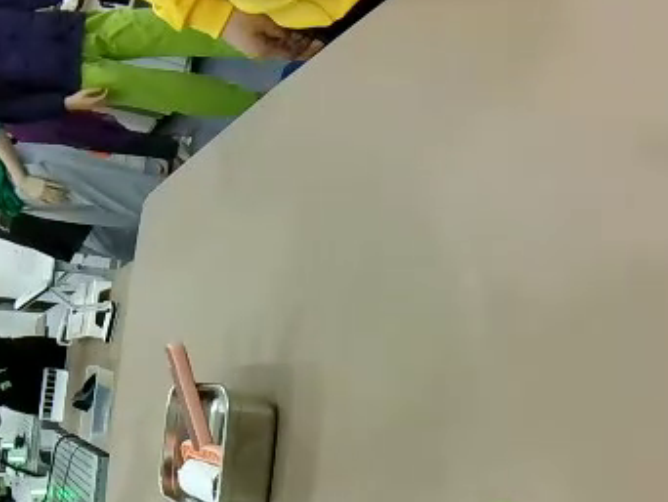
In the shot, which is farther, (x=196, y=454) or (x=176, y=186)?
(x=176, y=186)

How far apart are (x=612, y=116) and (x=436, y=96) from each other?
180 mm

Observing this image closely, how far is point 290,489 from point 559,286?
32.8 centimetres

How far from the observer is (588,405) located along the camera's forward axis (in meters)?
0.346

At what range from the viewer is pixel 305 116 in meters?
0.733

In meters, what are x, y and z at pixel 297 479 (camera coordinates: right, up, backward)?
(-0.030, -0.197, -0.589)

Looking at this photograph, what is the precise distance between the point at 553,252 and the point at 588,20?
14.7 centimetres

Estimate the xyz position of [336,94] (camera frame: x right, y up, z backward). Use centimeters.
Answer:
(0.4, 15.2, -67.9)

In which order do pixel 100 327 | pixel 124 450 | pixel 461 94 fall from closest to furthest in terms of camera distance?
1. pixel 461 94
2. pixel 124 450
3. pixel 100 327

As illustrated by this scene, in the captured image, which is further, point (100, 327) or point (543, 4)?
point (100, 327)

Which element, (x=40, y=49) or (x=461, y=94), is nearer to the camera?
(x=461, y=94)

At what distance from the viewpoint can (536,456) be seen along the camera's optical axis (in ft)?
1.210

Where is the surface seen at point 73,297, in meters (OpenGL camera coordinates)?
(-0.956, -0.158, -2.476)

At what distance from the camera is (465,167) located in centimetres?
48.4

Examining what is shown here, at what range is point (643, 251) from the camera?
339mm

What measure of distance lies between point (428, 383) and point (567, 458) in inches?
5.26

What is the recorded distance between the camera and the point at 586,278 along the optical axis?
0.369m

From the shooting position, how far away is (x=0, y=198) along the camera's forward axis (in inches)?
97.26

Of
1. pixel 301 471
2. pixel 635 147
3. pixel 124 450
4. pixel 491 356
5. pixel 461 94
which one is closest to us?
pixel 635 147

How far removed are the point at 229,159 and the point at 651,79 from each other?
2.101 ft

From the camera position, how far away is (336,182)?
64.4 centimetres

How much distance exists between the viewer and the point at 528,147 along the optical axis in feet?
1.415

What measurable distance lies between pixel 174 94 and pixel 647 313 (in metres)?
2.652
